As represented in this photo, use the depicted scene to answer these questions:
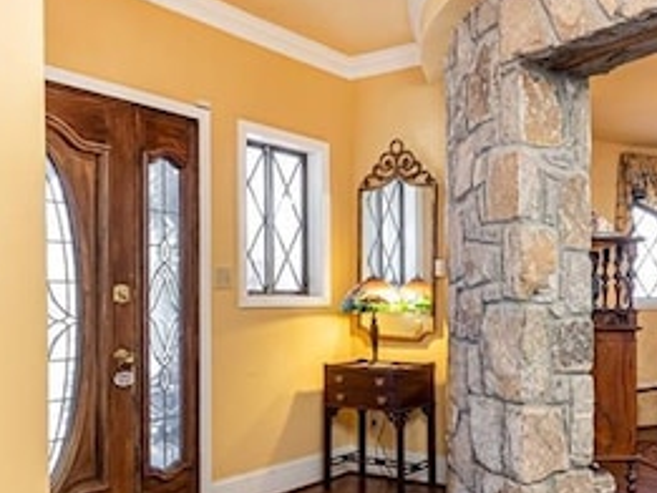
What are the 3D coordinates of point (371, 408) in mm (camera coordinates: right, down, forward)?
(256, 906, 3998)

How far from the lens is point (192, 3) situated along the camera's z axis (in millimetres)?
3859

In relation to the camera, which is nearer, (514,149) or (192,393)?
(514,149)

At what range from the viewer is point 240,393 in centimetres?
400

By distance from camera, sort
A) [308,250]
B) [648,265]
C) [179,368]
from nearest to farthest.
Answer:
1. [179,368]
2. [308,250]
3. [648,265]

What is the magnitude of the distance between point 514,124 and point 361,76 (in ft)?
6.55

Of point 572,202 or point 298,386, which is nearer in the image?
point 572,202

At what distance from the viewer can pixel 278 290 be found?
14.2 ft

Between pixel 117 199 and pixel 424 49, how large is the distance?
163cm

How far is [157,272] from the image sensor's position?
3.74 meters

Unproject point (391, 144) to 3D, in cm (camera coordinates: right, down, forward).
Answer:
(41, -61, 444)

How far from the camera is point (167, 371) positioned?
12.3 ft

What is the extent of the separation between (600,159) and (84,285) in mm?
4170

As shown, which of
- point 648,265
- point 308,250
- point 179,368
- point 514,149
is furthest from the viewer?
point 648,265

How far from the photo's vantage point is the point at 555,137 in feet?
9.35

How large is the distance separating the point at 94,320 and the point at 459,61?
200 centimetres

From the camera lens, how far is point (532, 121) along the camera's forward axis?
279 cm

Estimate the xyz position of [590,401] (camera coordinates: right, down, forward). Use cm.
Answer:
(110, 65, 284)

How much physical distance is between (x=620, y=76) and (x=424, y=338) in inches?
79.3

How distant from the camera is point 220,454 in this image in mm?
3878

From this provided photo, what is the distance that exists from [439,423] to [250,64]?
7.39 feet

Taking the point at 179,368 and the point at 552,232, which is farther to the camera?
the point at 179,368

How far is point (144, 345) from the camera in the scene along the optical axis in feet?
11.9
